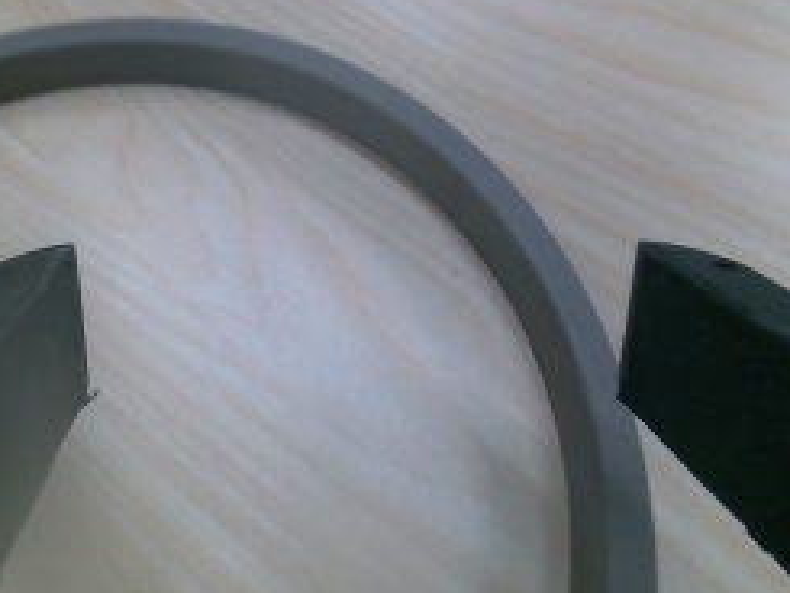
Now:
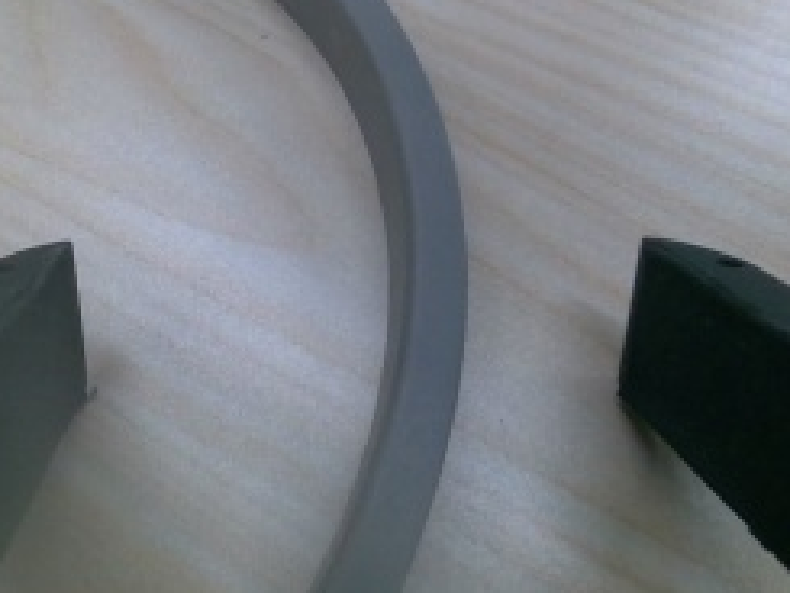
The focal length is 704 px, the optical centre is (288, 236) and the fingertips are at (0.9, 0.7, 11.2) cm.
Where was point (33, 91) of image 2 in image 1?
[252, 311]
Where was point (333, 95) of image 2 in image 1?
[517, 339]
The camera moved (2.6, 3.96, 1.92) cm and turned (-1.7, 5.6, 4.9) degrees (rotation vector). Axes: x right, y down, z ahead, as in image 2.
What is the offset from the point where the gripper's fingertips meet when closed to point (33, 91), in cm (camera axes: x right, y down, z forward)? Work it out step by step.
Same point in image 1: (252, 311)
Lens distortion: small
With the camera's turn undone = (252, 311) rotated by (1.7, -5.6, -4.9) degrees = (188, 296)
Disparity in y = 296 - 91 = 205 px
Pixels from centre = 296 - 236 = 60 px
Depth = (focal length * move down - pixels from centre * move ahead) / disparity = (704 * 3.96 - 60 * 1.92) / 205 = (2787.84 - 115.2) / 205 = 2672.64 / 205 = 13.0 cm
Right of the camera = (x - centre x) * depth / focal length = (33 - 288) * 13.0 / 704 = -4.7 cm
Down from the camera = (y - centre y) * depth / focal length = (91 - 236) * 13.0 / 704 = -2.7 cm
Offset = (right, down, depth) - fingertips = (-4.7, -2.7, 13.0) - (0.9, 0.7, 11.2) = (-5.6, -3.4, 1.8) cm
If I closed now, would that point be between the fingertips? no
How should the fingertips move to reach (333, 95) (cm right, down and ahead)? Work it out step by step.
Same point in image 1: (517, 339)
Lens distortion: small
With the camera's turn undone = (517, 339) rotated by (1.7, -5.6, -4.9) degrees = (449, 299)
Disparity in y = 299 - 95 = 204 px
Pixels from centre = 299 - 236 = 63 px
Depth = (focal length * move down - pixels from centre * move ahead) / disparity = (704 * 3.96 - 63 * 1.92) / 204 = (2787.84 - 120.96) / 204 = 2666.88 / 204 = 13.1 cm
Right of the camera = (x - centre x) * depth / focal length = (333 - 288) * 13.1 / 704 = 0.8 cm
Down from the camera = (y - centre y) * depth / focal length = (95 - 236) * 13.1 / 704 = -2.6 cm
Offset = (right, down, depth) - fingertips = (0.8, -2.6, 13.1) - (0.9, 0.7, 11.2) = (-0.1, -3.3, 1.9) cm
If I closed now, would that point be between the fingertips? no
